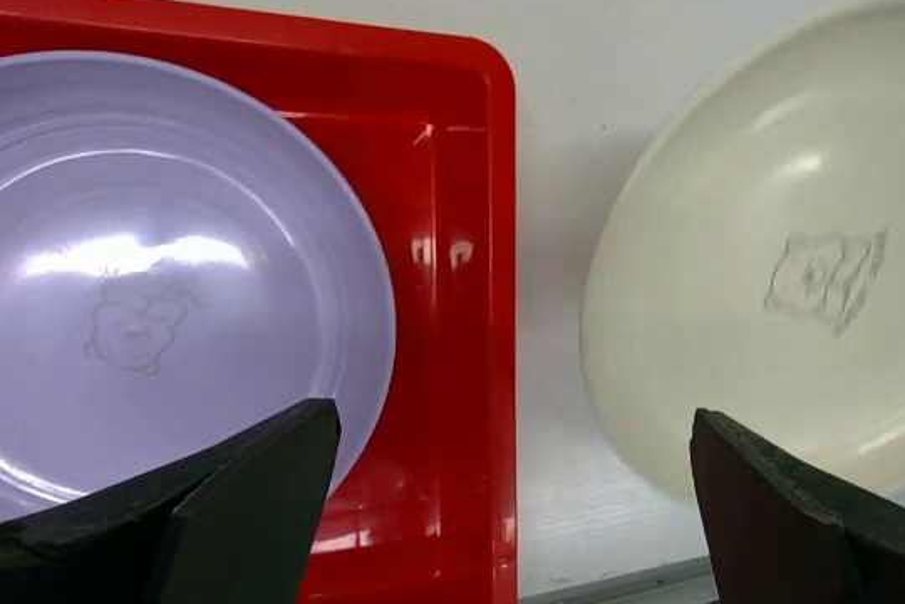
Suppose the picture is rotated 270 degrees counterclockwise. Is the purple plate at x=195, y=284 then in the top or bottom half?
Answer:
top
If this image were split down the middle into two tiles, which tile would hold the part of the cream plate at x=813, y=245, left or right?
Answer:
right
